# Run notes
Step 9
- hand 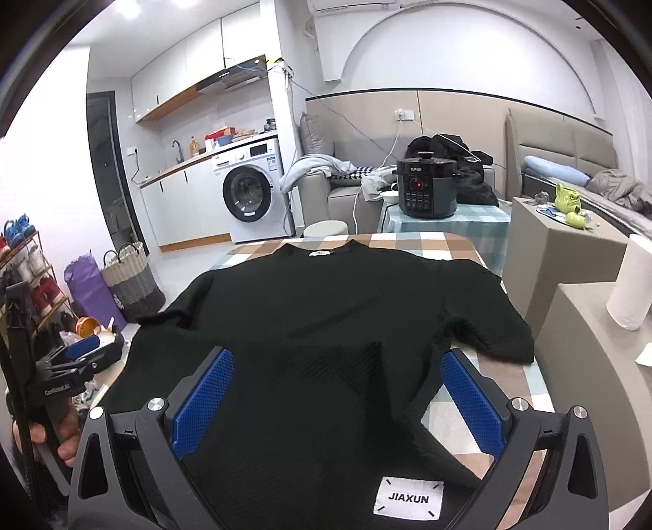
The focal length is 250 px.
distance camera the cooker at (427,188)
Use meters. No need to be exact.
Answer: 0.98 m
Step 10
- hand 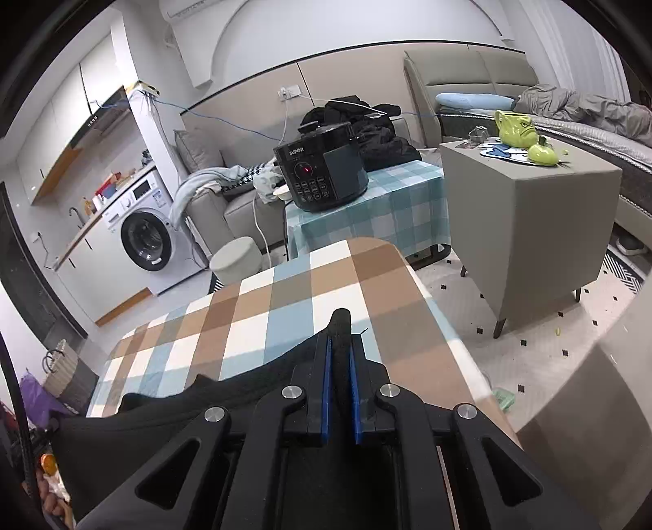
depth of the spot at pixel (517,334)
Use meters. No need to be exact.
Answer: 0.64 m
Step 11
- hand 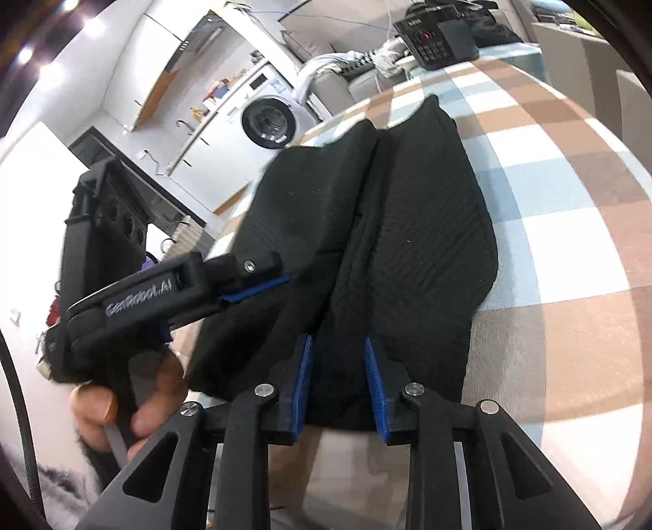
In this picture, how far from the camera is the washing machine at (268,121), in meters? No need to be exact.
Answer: 1.77 m
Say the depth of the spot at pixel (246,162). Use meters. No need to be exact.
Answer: 2.19 m
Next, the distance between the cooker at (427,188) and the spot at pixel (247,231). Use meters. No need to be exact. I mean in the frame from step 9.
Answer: 1.77 m
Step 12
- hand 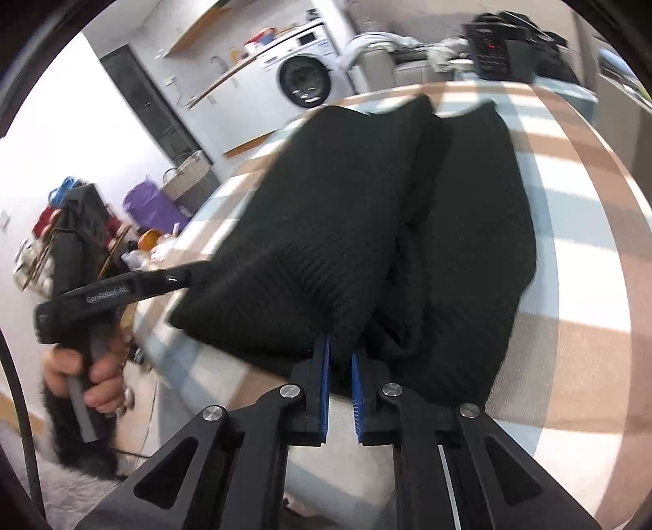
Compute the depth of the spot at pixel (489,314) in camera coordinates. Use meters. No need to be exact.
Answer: 0.12 m
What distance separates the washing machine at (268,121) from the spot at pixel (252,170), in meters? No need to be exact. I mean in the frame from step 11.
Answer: 0.64 m
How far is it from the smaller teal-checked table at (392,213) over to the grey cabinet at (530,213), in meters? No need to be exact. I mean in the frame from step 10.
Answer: 0.53 m
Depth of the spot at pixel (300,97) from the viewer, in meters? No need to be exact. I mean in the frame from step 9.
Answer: 1.87 m
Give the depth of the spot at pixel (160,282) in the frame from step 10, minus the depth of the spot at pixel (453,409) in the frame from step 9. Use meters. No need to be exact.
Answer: 1.54 m
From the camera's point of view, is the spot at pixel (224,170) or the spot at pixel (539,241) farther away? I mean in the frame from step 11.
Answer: the spot at pixel (224,170)
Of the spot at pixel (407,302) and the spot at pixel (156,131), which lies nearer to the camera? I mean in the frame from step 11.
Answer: the spot at pixel (407,302)
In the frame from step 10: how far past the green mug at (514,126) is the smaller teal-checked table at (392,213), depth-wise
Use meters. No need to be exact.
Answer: 0.42 m
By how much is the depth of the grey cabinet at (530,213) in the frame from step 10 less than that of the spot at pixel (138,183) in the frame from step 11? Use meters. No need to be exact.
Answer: 1.89 m
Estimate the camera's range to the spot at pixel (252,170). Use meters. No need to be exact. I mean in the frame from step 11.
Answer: 2.29 m
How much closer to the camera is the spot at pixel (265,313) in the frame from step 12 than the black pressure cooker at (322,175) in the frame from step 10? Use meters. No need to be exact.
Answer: 0.61 m
